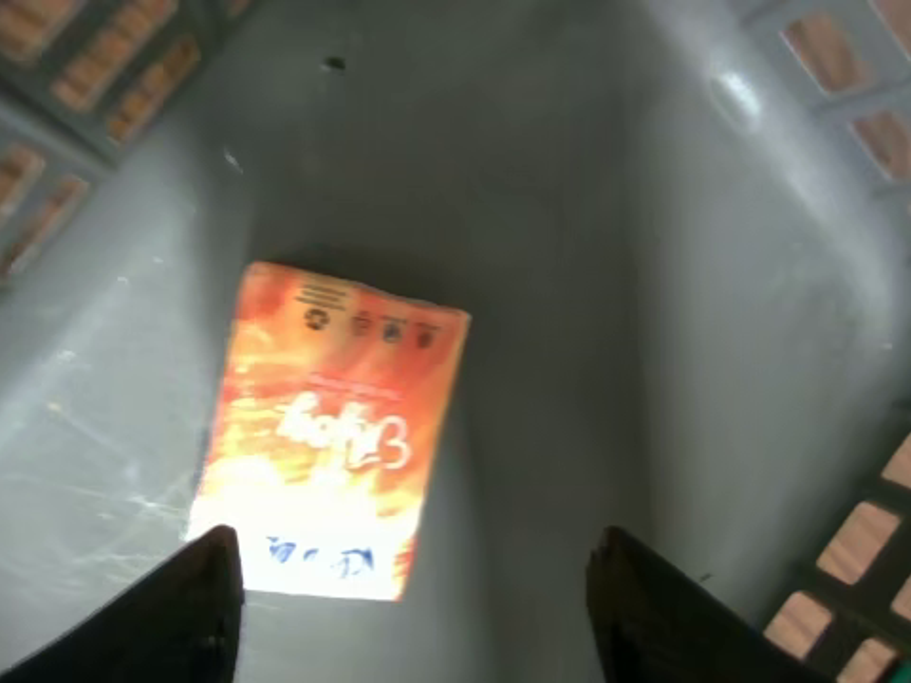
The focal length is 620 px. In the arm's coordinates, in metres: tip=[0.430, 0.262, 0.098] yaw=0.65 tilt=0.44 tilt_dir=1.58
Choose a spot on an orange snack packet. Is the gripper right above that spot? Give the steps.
Orange snack packet: pixel (344, 351)
Spot straight below the gripper: (348, 466)
Gap right in the image ≈ -0.001 m
Gap up in the image ≈ 0.026 m
Image right, in the arm's axes = (cos(yaw), sin(yaw)) = (cos(0.65), sin(0.65)) = (0.796, 0.605)
Image up, in the arm's axes = (-sin(yaw), cos(yaw)) = (-0.605, 0.796)
Move = gap right × image right + gap up × image up = -0.001 × (0.796, 0.605) + 0.026 × (-0.605, 0.796) = (-0.017, 0.020) m
Target = tip + move = (0.430, 0.262) + (-0.017, 0.020) = (0.413, 0.282) m
Length of the move = √((-0.017)² + 0.020²) = 0.026 m
Lined up (within 0.02 m)? 0.026 ≥ 0.02, so no
